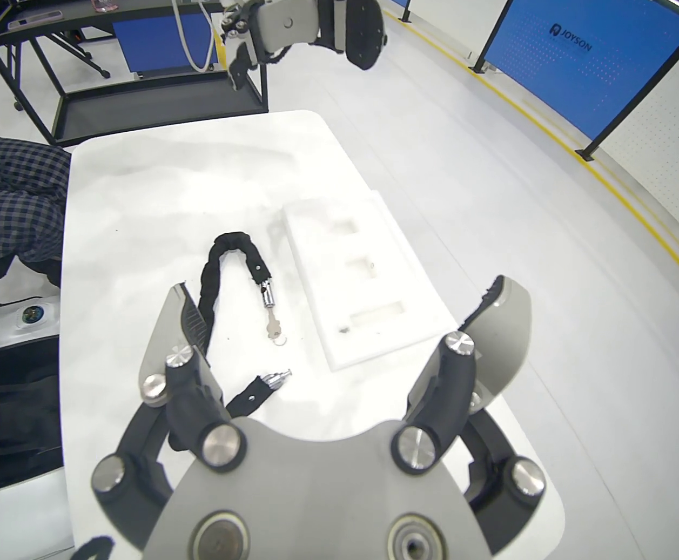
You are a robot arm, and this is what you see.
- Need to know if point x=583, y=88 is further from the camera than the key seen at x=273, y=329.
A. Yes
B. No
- A. Yes
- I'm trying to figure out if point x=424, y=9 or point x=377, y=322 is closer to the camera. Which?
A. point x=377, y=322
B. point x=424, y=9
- A. point x=377, y=322
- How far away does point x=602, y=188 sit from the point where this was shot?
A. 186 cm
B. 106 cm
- A. 186 cm
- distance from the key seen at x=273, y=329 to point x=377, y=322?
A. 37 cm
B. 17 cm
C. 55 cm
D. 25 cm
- B. 17 cm
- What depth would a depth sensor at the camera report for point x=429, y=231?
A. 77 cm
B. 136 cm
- B. 136 cm
